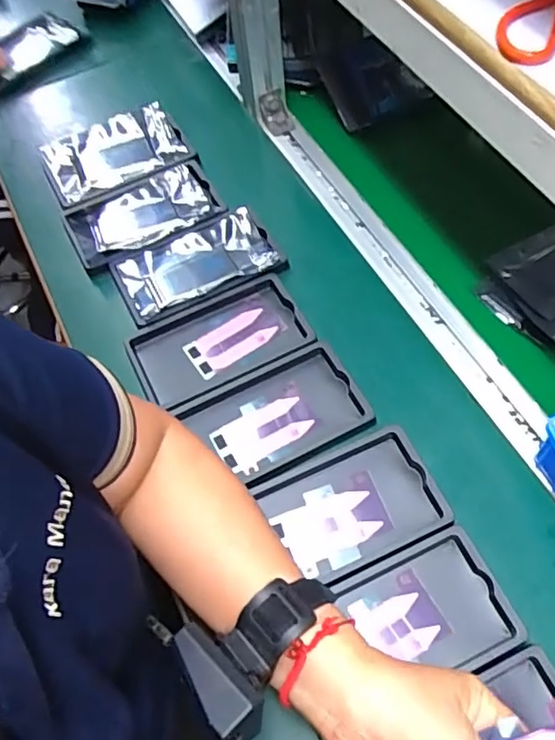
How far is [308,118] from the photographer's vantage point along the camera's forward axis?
74.8 centimetres

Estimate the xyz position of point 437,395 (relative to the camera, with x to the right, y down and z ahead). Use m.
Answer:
(0.144, 0.023, 0.521)

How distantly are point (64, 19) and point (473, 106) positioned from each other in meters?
0.65

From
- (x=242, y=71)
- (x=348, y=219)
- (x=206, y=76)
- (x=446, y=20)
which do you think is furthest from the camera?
(x=206, y=76)

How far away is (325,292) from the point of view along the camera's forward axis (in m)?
0.61

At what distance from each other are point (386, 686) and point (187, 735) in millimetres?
273

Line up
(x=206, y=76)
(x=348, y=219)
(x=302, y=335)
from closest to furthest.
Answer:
(x=302, y=335)
(x=348, y=219)
(x=206, y=76)

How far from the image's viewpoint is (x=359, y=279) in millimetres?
605

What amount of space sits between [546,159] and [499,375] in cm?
20.9

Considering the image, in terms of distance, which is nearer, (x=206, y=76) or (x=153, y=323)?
(x=153, y=323)

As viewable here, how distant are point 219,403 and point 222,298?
114mm

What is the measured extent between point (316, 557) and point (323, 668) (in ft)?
0.41

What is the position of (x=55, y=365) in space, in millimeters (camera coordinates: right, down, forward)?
(-126, -2, 340)

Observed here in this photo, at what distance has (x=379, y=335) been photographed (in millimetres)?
567

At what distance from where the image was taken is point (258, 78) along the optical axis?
0.67 m

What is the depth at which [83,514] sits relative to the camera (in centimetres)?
29.0

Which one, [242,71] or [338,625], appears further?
[242,71]

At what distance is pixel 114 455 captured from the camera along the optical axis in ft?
1.19

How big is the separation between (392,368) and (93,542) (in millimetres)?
330

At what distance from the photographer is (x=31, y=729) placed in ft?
0.75

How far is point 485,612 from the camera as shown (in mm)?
414

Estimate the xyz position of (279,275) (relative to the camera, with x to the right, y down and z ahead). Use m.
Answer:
(0.003, -0.092, 0.585)

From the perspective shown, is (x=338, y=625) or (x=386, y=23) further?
(x=386, y=23)
